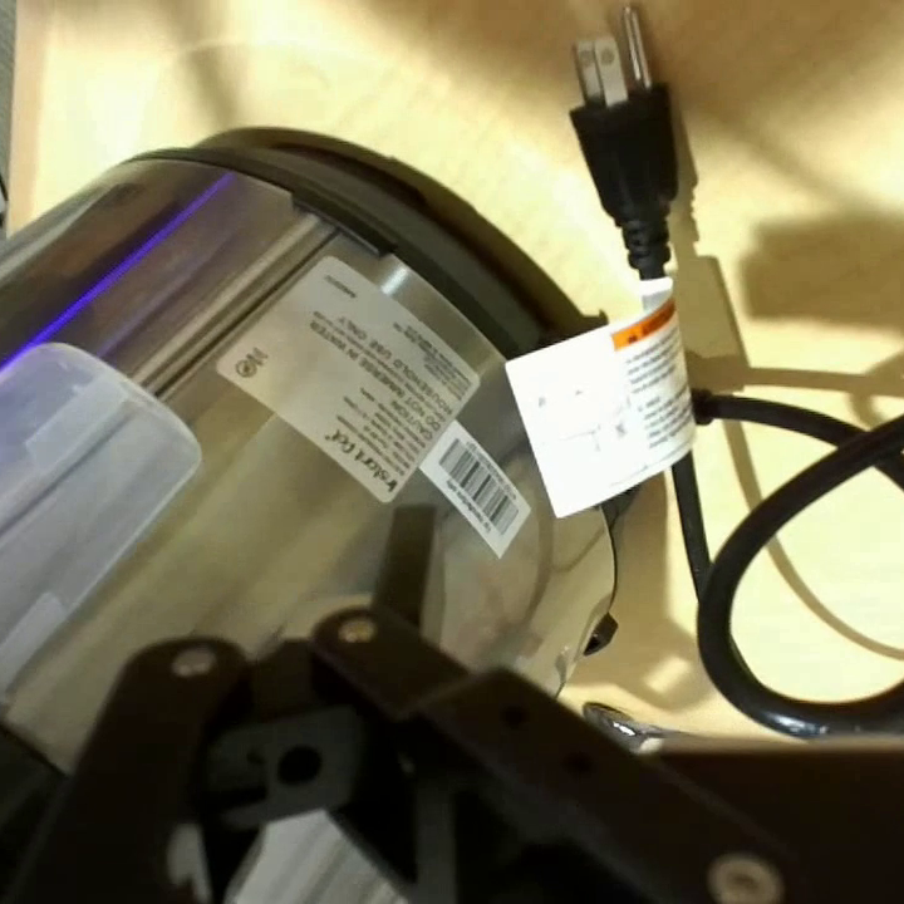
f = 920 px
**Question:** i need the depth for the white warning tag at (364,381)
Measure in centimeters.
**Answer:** ~26.4 centimeters

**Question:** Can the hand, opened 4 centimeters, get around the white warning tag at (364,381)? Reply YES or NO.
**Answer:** NO

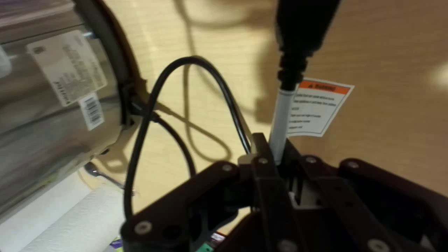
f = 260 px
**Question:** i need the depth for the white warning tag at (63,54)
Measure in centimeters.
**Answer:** ~23.9 centimeters

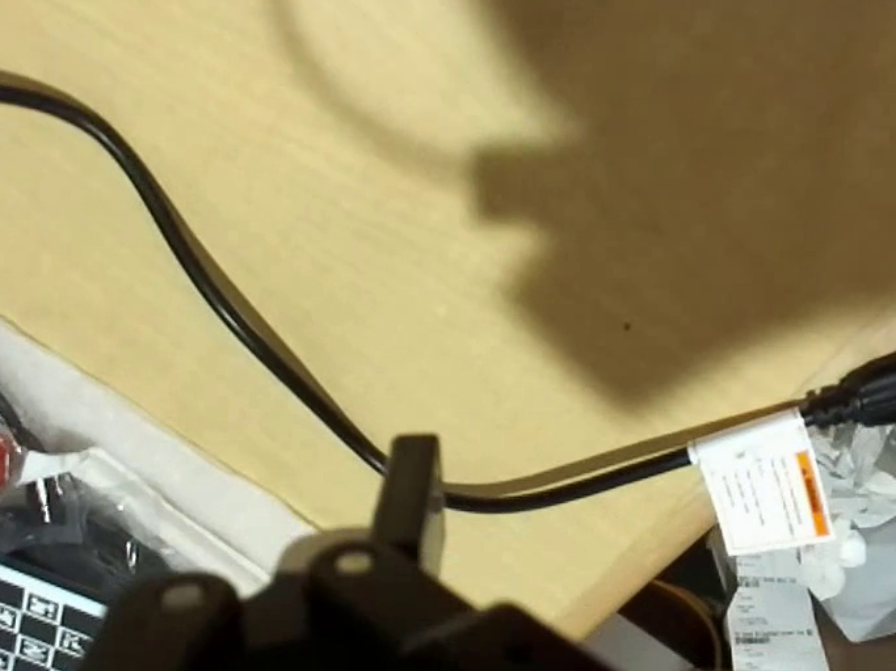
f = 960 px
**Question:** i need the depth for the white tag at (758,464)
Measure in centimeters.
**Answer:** ~39.6 centimeters

